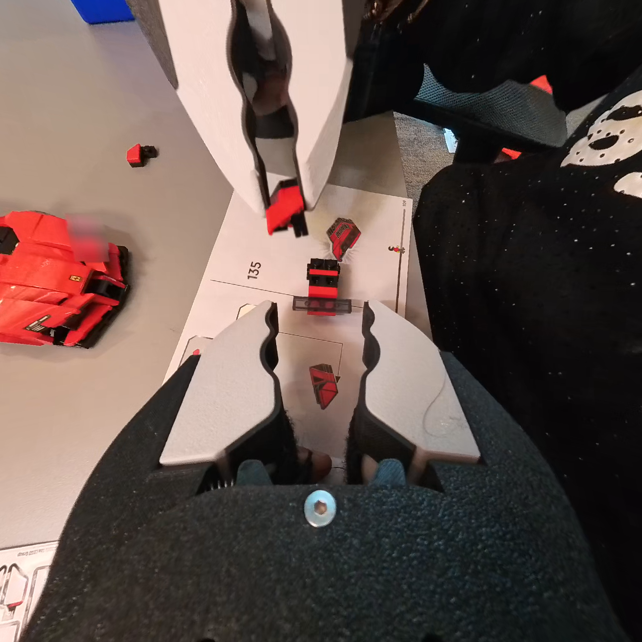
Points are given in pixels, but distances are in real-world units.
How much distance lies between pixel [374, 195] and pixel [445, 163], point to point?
Around 1280 mm.
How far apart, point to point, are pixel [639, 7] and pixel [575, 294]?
Around 207 mm.
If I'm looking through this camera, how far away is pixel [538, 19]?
Around 203 mm.
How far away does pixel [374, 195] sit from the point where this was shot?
Around 197 mm.
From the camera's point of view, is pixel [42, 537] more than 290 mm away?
No.
